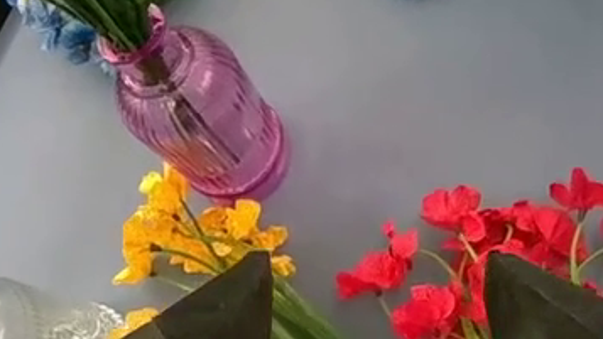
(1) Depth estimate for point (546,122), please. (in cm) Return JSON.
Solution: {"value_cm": 29.8}
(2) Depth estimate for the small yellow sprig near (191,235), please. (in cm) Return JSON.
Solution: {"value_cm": 28.5}
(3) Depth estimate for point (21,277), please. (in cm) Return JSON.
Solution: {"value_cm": 34.3}
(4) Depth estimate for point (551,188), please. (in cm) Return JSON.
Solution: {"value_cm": 26.7}
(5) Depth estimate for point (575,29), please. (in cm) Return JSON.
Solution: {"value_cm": 31.3}
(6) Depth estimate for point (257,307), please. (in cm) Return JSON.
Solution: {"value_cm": 8.9}
